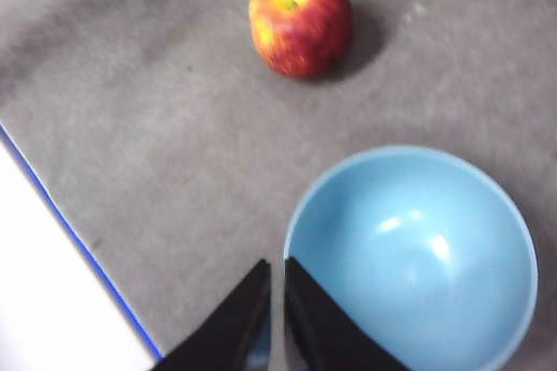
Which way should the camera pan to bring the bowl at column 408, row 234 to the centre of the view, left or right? Right
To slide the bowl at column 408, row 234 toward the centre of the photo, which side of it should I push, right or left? Right
